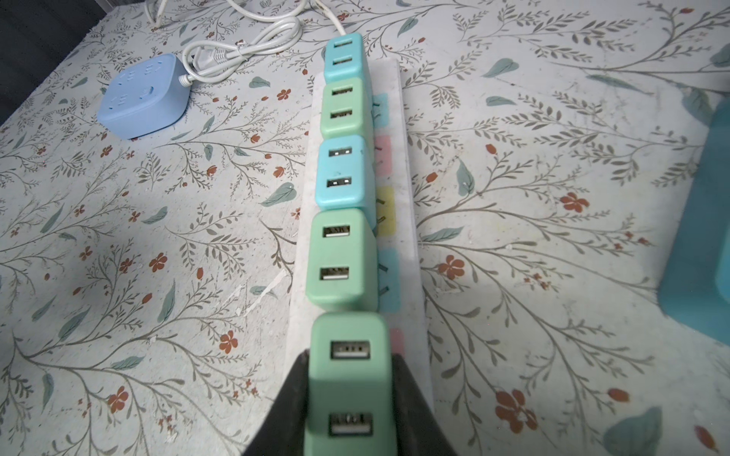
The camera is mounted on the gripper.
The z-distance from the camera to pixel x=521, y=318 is 0.149 m.
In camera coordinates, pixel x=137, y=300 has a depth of 0.215 m.
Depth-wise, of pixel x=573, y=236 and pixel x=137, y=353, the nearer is pixel x=573, y=236.
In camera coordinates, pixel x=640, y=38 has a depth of 0.210 m.
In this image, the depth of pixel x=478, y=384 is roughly 0.141 m.
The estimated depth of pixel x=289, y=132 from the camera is 0.259 m.
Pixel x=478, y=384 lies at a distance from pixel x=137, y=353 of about 0.240 m.
